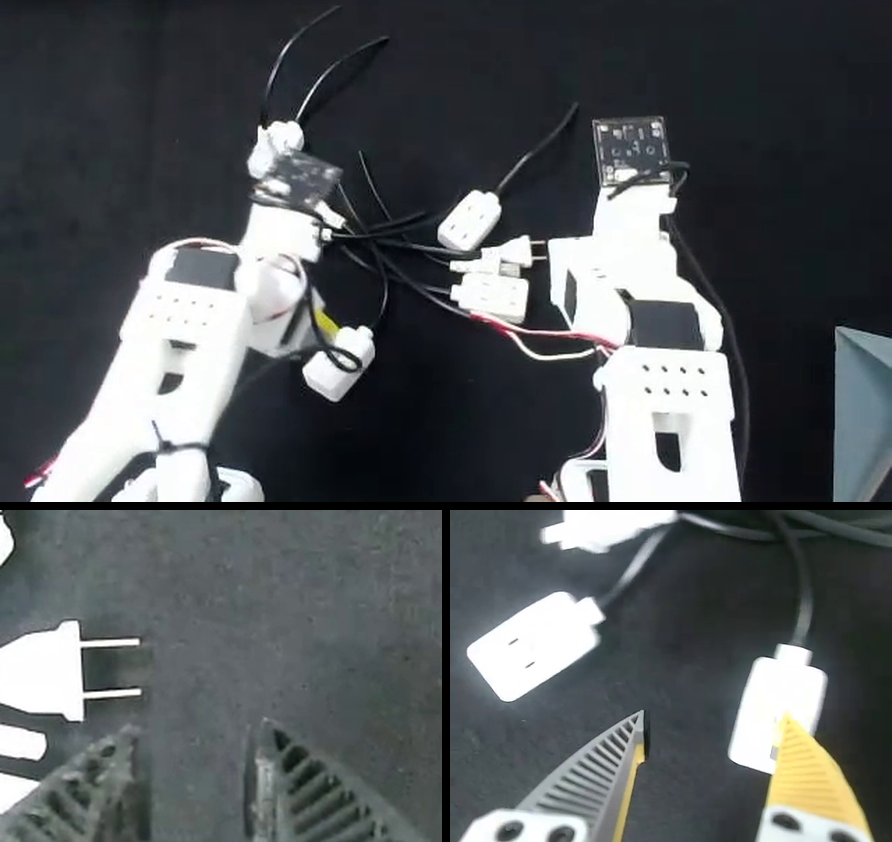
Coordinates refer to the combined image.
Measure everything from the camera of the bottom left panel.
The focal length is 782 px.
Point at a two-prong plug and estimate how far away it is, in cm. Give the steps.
Position in the image: (26, 671)
Endpoints: (27, 635), (27, 713)
Span in pixels = 713 - 635 = 78 px
True span ~ 1.8 cm
Distance from the camera = focal length * true span / span in pixels = 782 * 1.8 / 78 = 18.0 cm
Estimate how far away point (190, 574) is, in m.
0.203
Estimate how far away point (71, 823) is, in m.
0.108
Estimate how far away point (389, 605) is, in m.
0.204
